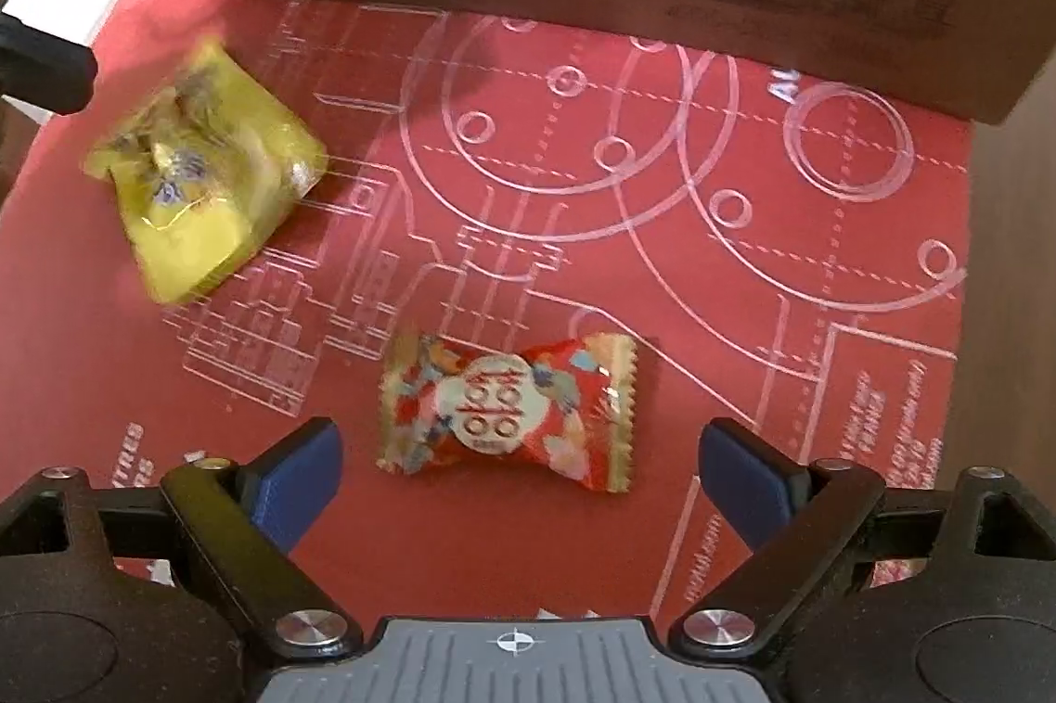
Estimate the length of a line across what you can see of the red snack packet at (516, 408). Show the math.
Actual size ~ 6.8 cm
Opposite edges: (382, 403), (632, 413)
Size in the image = sqrt((632 - 382)**2 + (413 - 403)**2) = 250 px
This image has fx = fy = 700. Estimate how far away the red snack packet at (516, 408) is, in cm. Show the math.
Depth = focal length * actual size / size in the image = 700 * 6.8 / 250 = 19.0 cm
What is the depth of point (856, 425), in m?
0.171
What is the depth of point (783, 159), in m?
0.203
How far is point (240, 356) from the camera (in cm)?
22.0
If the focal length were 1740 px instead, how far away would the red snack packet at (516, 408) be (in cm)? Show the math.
Depth = focal length * actual size / size in the image = 1740 * 6.8 / 250 = 47.3 cm
